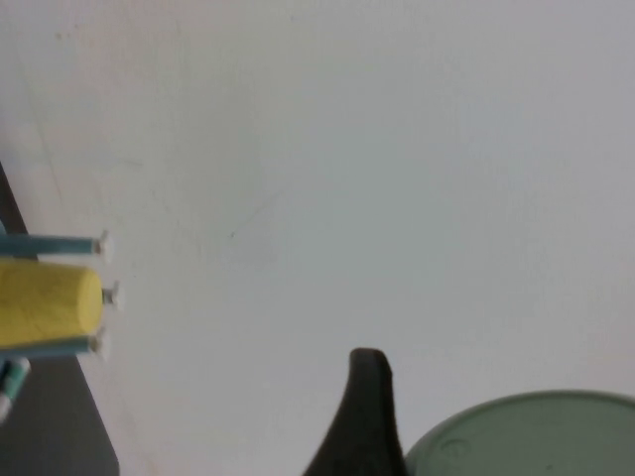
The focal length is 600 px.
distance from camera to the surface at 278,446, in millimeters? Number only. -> 1001
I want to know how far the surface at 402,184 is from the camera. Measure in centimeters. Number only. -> 69.6
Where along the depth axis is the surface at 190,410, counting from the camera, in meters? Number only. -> 0.941
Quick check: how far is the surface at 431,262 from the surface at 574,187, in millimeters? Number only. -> 188
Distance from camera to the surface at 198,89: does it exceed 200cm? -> no
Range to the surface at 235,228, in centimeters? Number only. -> 74.3
